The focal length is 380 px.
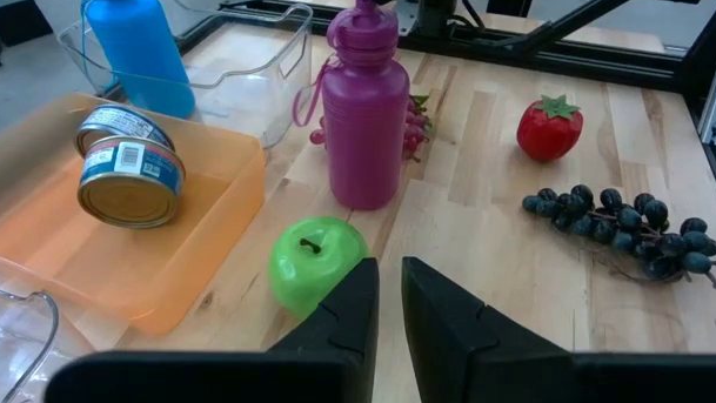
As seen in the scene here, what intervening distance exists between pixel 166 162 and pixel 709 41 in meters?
0.68

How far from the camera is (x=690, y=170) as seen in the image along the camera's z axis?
1.427 feet

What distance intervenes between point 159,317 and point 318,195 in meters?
0.19

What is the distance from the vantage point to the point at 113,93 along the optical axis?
0.46 m

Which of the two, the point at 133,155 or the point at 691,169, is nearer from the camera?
the point at 133,155

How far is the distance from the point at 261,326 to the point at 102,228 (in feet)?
0.66

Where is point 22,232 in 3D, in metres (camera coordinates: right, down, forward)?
(-0.327, 0.030, 0.367)

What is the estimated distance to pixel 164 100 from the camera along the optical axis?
452 mm

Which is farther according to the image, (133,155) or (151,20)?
(151,20)

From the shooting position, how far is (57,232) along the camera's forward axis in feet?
1.21

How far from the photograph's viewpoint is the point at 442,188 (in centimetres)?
41.0

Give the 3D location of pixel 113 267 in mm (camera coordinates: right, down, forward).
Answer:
(-222, 60, 342)

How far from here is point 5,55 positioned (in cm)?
228.3

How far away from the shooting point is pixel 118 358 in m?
0.04

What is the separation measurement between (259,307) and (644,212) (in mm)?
359

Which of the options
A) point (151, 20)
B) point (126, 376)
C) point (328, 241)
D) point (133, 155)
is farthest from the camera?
point (151, 20)

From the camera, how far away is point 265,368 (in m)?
0.04

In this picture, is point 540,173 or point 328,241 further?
point 540,173

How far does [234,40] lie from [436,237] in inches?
19.28

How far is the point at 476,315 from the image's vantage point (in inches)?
2.76

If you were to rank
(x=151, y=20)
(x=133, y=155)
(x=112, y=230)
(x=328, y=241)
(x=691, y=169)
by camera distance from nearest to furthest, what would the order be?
(x=328, y=241) < (x=133, y=155) < (x=112, y=230) < (x=151, y=20) < (x=691, y=169)

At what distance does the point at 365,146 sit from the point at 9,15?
308.1 centimetres

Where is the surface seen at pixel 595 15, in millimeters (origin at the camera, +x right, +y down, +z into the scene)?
(322, -252, 514)
